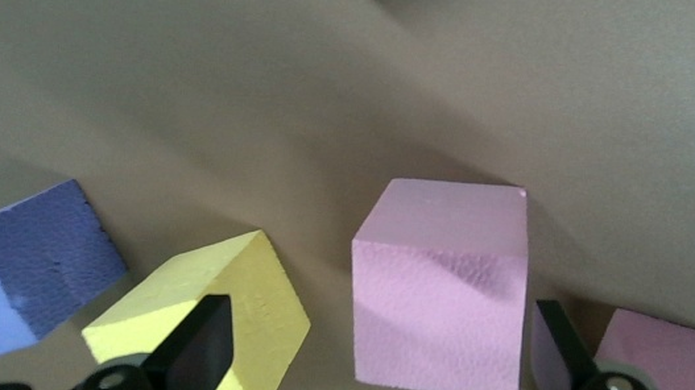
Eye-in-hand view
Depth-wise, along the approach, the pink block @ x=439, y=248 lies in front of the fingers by 0.7 cm.
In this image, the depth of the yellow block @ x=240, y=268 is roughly 22.7 cm.
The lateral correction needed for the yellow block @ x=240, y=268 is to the left.
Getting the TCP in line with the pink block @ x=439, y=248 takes 1.8 cm right and 2.3 cm up.
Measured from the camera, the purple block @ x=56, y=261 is 23.9 cm away.
